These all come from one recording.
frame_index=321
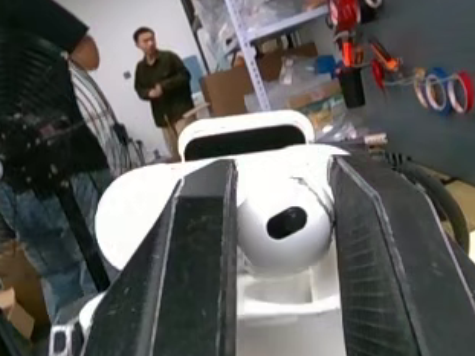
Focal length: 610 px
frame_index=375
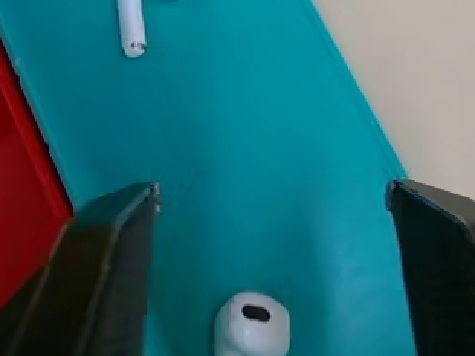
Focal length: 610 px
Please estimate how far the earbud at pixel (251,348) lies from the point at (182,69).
Approx. 3.1 inches.
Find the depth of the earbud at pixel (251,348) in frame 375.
Approx. 6.0 inches.
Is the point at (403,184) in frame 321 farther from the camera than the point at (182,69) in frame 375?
No.
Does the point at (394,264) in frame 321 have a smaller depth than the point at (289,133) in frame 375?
Yes.
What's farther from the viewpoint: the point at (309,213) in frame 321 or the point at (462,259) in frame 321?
The point at (309,213) in frame 321.
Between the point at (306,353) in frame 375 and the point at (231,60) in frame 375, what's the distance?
Approx. 3.3 inches.
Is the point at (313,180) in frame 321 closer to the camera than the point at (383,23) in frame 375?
Yes.
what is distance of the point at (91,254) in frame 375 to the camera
Approx. 2.9 inches.
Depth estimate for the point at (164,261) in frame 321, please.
Approx. 2.7 inches.
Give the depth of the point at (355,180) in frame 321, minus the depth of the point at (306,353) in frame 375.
-2.9 inches.
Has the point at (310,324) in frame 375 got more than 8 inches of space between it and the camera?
No.
